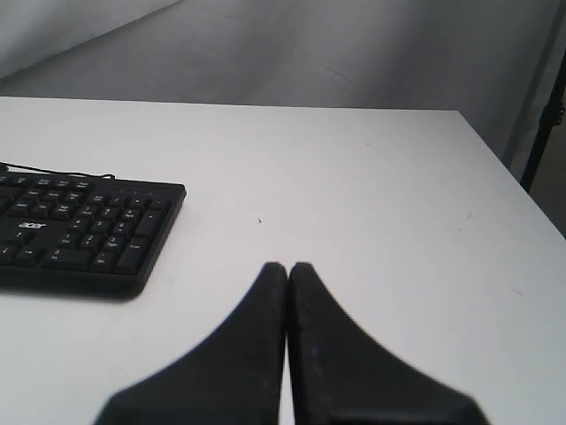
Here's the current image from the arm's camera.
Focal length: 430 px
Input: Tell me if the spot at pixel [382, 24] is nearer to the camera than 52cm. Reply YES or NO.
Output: NO
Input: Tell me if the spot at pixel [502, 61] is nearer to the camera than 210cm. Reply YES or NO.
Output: YES
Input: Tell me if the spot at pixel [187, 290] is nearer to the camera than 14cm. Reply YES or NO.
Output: NO
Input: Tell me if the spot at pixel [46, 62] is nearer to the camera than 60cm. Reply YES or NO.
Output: NO
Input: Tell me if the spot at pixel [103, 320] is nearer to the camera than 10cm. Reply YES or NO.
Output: NO
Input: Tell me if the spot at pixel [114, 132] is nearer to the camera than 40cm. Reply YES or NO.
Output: NO
